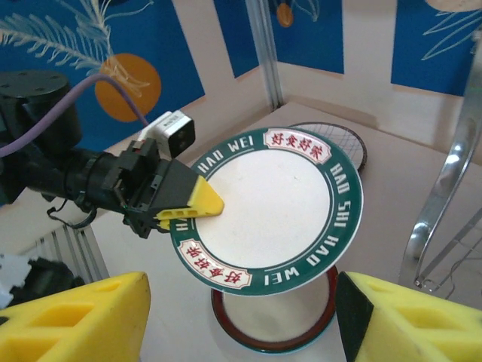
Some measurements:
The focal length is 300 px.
axial distance tip to the dish rack seen at x=450, y=275 (centimeters): 24.1
the dish rack seen at x=450, y=275 L/R: right
fingertips to the pale plate seen at x=288, y=186 along approach axis (centimeters): 18.7
